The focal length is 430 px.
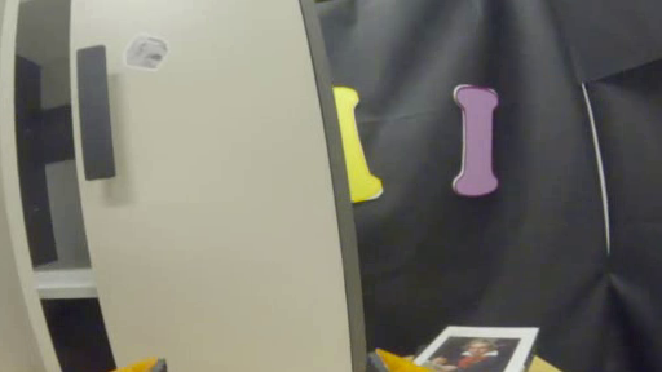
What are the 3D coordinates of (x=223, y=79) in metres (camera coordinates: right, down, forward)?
(-0.098, -0.115, 0.368)

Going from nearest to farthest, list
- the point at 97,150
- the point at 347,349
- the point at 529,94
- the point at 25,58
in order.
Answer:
the point at 97,150 → the point at 347,349 → the point at 25,58 → the point at 529,94

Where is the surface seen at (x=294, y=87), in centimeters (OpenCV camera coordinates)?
(-3.3, -10.7, 38.3)

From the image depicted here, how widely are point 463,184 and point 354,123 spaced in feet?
0.978

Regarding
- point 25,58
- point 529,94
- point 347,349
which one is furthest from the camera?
point 529,94

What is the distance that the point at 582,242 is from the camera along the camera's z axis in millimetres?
928

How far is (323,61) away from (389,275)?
0.662 meters

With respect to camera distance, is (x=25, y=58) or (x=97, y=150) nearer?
(x=97, y=150)

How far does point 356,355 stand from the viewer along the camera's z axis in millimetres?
397

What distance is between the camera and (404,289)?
935mm

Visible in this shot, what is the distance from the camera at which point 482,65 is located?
3.034ft

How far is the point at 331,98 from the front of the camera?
1.289 feet

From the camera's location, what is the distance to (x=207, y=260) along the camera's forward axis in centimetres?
36.4

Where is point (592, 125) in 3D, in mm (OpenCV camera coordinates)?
(674, -174, 891)

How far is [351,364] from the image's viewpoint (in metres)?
0.396

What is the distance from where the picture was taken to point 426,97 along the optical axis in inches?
35.50

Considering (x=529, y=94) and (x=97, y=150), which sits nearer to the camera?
(x=97, y=150)

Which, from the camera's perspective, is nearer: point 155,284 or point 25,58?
point 155,284

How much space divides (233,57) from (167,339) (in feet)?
1.047

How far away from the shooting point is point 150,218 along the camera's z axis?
0.351m

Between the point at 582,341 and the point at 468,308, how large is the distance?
395 mm

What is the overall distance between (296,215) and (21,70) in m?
0.602

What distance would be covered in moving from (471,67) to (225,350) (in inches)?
34.15
